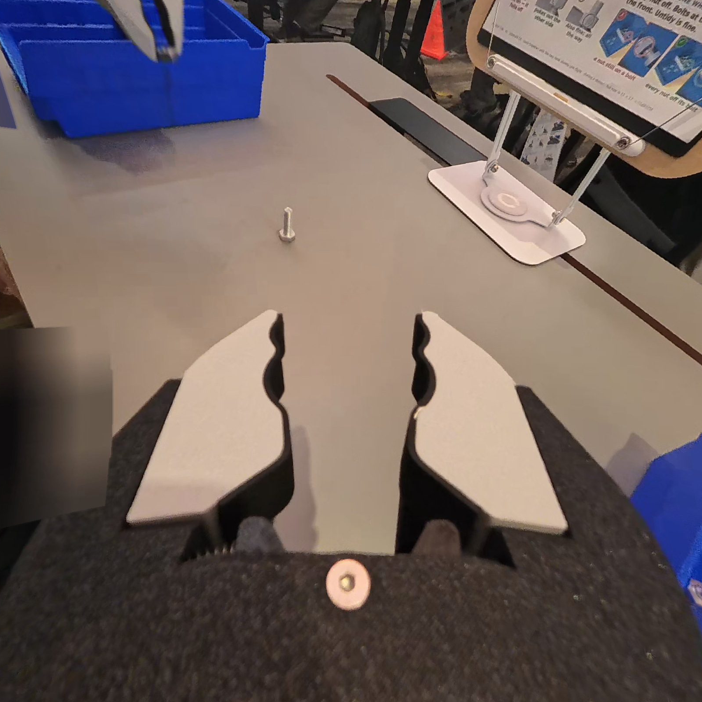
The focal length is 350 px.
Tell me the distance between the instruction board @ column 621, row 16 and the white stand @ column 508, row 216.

22.3 cm.

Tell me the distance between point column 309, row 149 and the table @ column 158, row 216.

25.7 cm.

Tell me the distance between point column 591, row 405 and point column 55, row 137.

69.2 cm.

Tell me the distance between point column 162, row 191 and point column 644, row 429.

58.7 cm.

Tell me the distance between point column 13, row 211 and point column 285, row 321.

30.1 cm.

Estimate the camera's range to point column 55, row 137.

42.8 cm.

